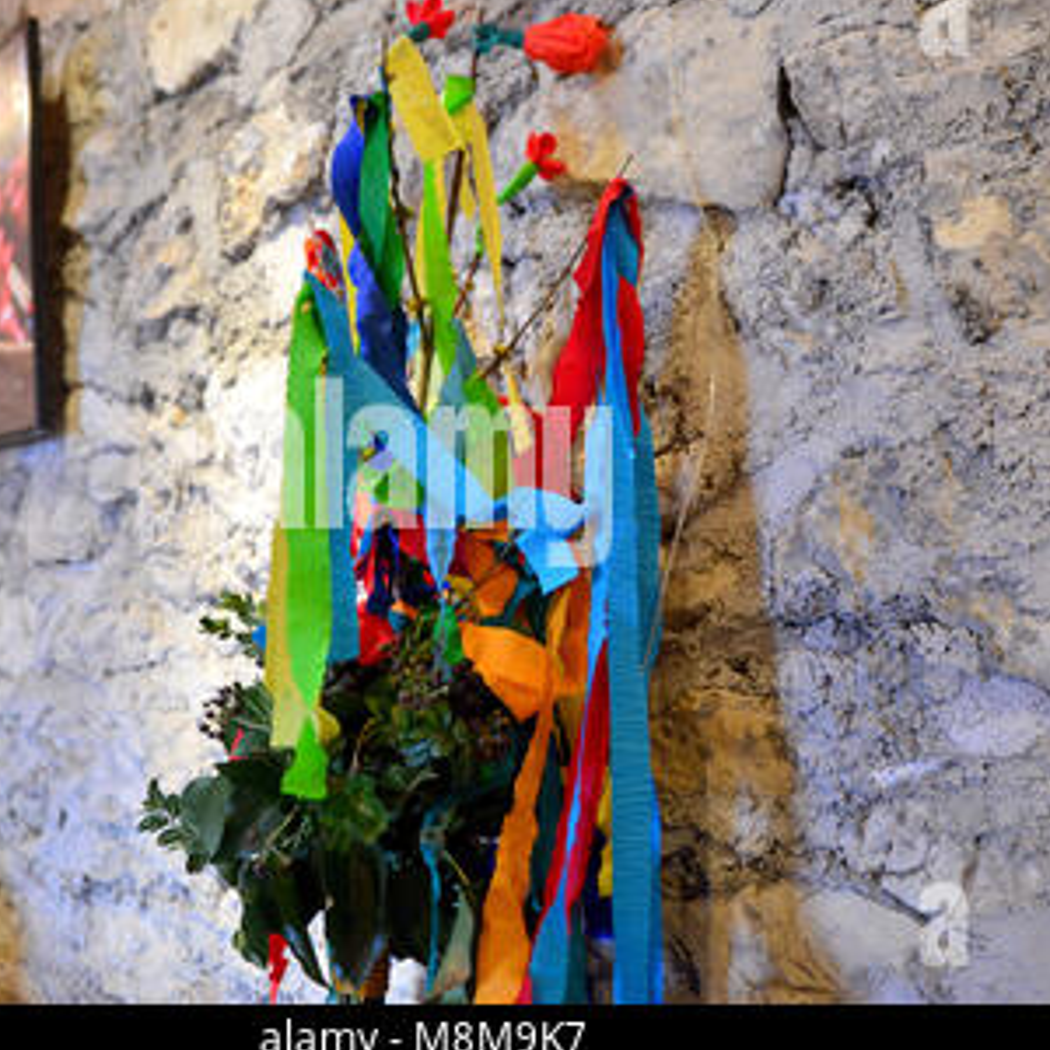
Can you estimate how wide the decorated palm bundle at (x=449, y=593) actually is, in centimetres? Reply in plain English.
Around 34.0 cm across.
What's the actual width across the yellow ribbon at (x=418, y=103), in centimetres? Reply in plain English.
My estimate is 3.9 cm.
Need depth of the yellow ribbon at (x=418, y=103) from the camera. Give it in centimetres. Reply in plain English.
That's 95.5 cm.
Tell me the distance between the decorated palm bundle at (x=449, y=593) and the yellow ribbon at (x=418, y=103). Give it in centimetres. Reply in plain English.
Just about 42.0 cm.
Give me the range from the camera to the decorated palm bundle at (x=449, y=593). Give it in centimetres. Reply in plain English.
Close to 95.1 cm.
